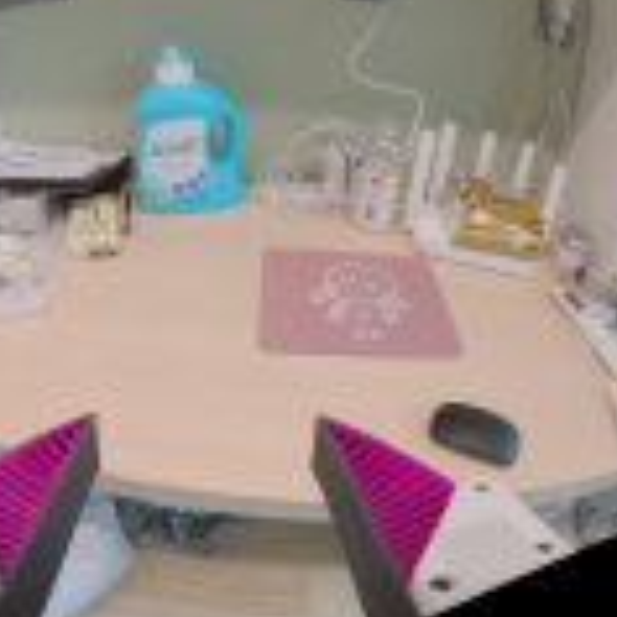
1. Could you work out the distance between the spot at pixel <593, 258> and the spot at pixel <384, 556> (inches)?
32
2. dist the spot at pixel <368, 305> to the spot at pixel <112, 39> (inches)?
24
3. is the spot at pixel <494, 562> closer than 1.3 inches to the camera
no
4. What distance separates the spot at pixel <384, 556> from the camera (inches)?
4
